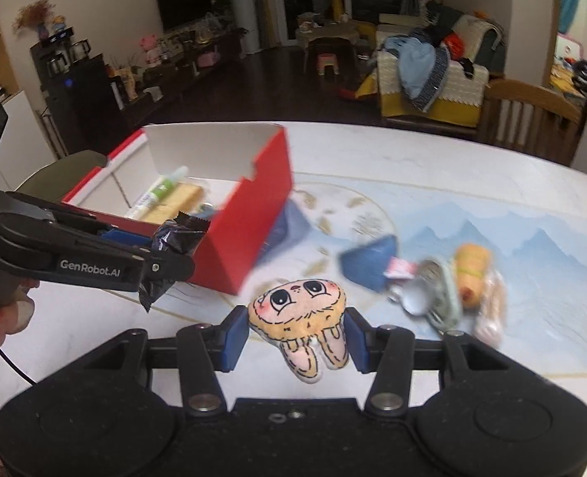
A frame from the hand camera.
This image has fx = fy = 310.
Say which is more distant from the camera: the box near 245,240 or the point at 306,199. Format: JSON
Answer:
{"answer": "point at 306,199"}
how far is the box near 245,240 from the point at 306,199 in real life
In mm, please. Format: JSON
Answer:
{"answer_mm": 142}
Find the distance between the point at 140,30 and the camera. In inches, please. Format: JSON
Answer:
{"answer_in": 93.0}
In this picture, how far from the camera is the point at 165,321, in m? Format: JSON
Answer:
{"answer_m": 0.337}
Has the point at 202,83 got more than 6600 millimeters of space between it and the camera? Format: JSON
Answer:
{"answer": false}
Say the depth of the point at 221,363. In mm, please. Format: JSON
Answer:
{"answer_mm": 95}
